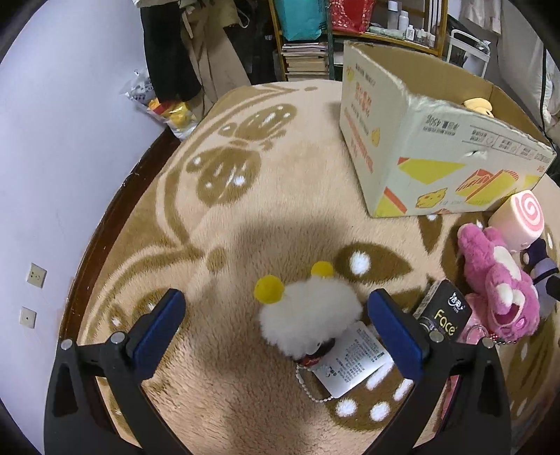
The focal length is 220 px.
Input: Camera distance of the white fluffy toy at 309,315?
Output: 0.109 metres
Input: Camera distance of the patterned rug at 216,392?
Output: 0.125 metres
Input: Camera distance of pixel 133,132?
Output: 0.784 metres
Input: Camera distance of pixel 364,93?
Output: 0.131 metres
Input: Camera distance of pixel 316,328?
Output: 0.108 metres
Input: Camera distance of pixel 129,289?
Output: 0.185 metres
